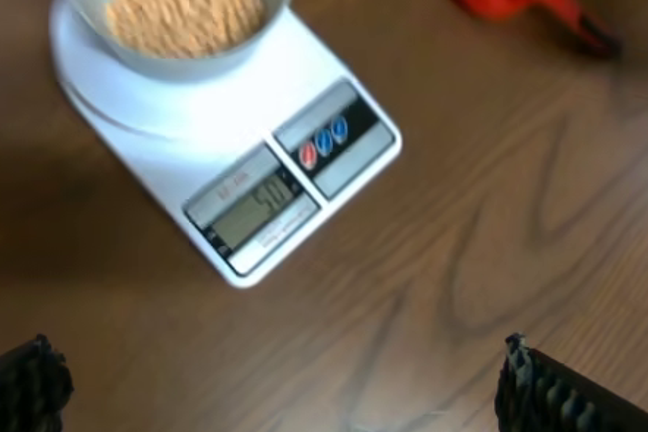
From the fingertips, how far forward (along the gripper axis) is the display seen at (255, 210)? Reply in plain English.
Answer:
The display seen at (255, 210) lies ahead of the gripper tips, along the gripper axis, by 186 millimetres.
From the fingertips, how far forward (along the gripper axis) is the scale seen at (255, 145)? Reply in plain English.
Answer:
The scale seen at (255, 145) lies ahead of the gripper tips, along the gripper axis, by 210 millimetres.
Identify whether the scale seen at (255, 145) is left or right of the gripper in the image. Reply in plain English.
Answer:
Relative to the gripper, the scale seen at (255, 145) is on the left.
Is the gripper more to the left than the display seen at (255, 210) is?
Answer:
no
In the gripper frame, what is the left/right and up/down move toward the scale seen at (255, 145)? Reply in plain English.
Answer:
The sideways and vertical offset from the gripper's axis to the scale seen at (255, 145) is 19 millimetres left and 24 millimetres down.
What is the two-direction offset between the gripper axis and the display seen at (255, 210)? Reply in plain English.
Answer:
In the gripper's own frame, pointing the fingers straight at the display seen at (255, 210) calls for a shift of 19 millimetres left and 56 millimetres down.
